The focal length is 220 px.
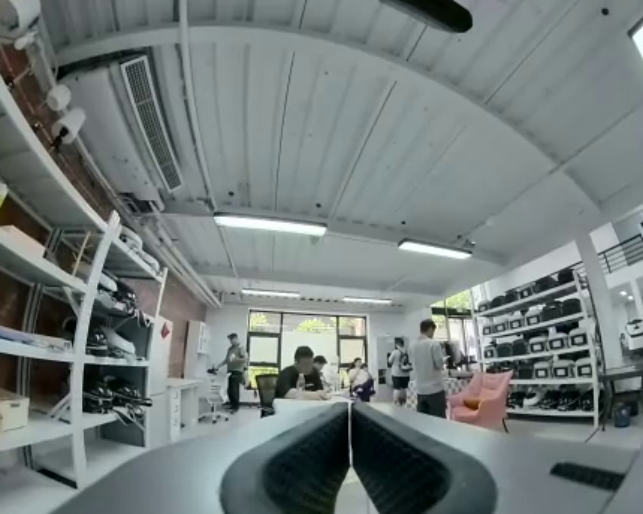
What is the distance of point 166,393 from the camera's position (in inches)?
83.82

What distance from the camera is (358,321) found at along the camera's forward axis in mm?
5034

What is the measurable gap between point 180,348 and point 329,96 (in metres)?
4.494

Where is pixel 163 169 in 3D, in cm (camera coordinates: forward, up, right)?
(176.6, 78.8, -136.0)

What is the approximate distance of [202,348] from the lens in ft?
13.605

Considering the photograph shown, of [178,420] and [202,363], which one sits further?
[202,363]

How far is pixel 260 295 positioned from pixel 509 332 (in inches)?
184.93

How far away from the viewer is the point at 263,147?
1973 millimetres

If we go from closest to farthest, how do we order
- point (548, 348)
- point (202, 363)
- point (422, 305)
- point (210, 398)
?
1. point (548, 348)
2. point (210, 398)
3. point (202, 363)
4. point (422, 305)

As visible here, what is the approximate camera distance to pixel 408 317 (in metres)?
5.154

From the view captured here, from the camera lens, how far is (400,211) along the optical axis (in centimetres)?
268.9

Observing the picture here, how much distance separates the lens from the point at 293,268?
4.200 metres

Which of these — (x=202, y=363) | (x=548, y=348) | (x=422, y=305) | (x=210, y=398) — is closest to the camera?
(x=548, y=348)

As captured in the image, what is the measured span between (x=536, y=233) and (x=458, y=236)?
133.6cm

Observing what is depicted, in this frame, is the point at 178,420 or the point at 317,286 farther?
the point at 317,286

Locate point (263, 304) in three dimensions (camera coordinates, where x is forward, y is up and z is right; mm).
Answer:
(4971, -1035, -1307)

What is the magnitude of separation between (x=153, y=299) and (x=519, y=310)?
16.655ft

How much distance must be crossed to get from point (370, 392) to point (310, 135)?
464.5 cm

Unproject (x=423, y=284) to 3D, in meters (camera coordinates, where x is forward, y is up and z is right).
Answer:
(4.662, -0.574, 2.261)

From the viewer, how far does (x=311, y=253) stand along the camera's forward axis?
3675mm

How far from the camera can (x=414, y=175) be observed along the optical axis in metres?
2.165

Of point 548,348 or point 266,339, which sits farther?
point 266,339

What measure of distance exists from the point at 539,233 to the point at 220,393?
5818mm
